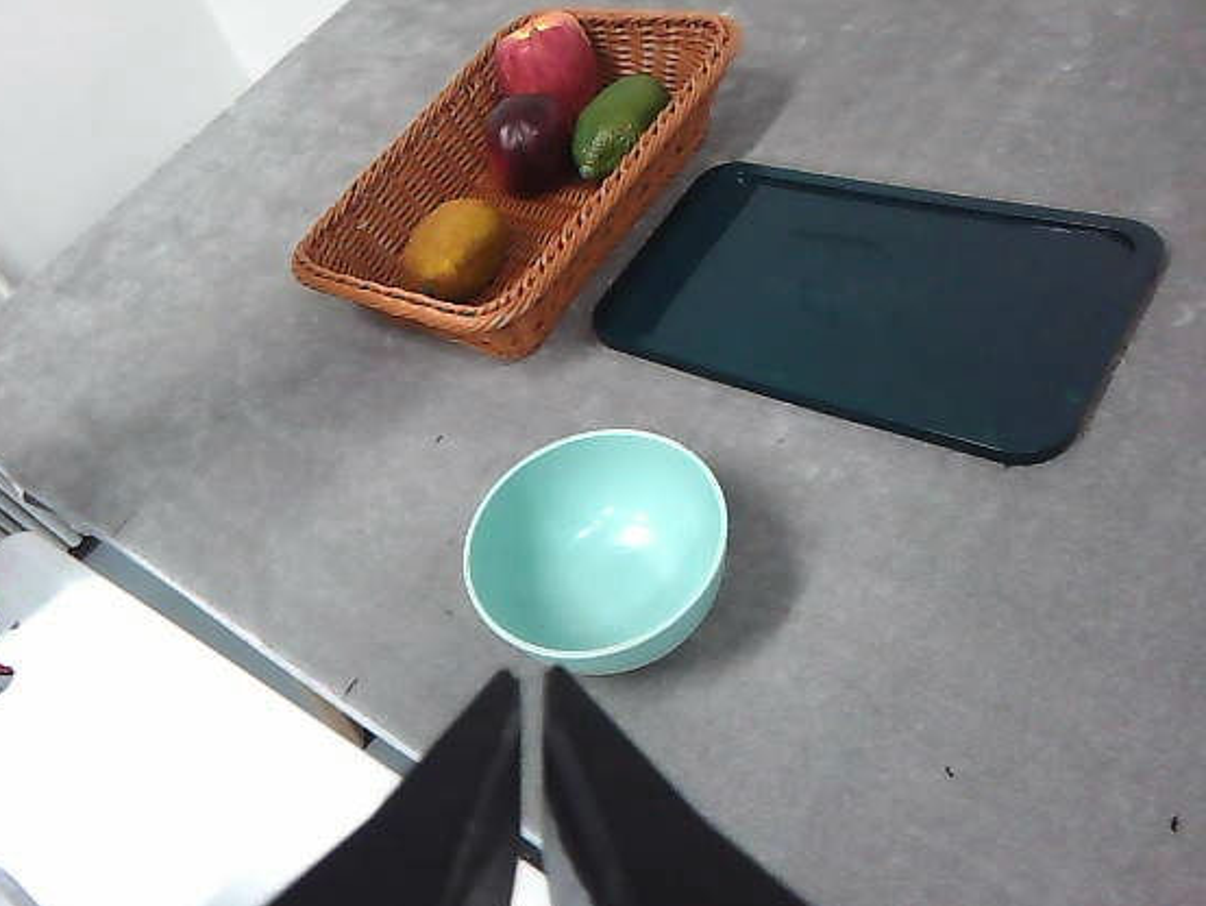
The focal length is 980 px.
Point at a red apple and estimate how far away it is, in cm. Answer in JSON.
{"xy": [545, 55], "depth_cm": 66.2}
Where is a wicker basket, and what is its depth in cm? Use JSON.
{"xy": [362, 255], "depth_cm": 66.4}
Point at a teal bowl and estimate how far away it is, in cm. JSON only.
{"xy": [599, 539], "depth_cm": 48.2}
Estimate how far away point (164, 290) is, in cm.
76.9
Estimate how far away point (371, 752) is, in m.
0.475
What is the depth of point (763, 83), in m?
0.688
